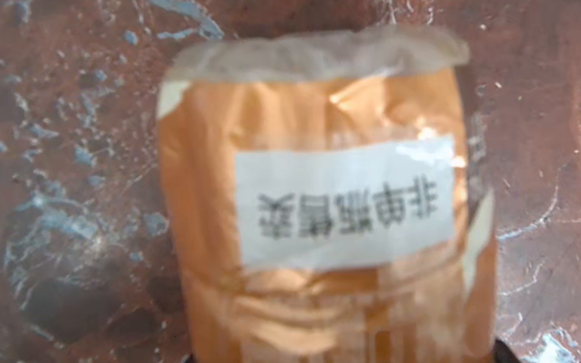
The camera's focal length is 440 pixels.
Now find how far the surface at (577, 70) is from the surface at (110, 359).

14.5 centimeters

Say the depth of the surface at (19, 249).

11.3 centimeters

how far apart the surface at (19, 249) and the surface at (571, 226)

14.8 centimeters

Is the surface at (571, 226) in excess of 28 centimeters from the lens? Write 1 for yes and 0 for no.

0

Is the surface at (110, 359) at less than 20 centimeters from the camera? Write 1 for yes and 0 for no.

1

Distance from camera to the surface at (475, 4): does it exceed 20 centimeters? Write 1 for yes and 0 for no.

0

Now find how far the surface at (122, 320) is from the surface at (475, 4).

11.8 centimeters

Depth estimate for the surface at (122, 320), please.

12.0 centimeters

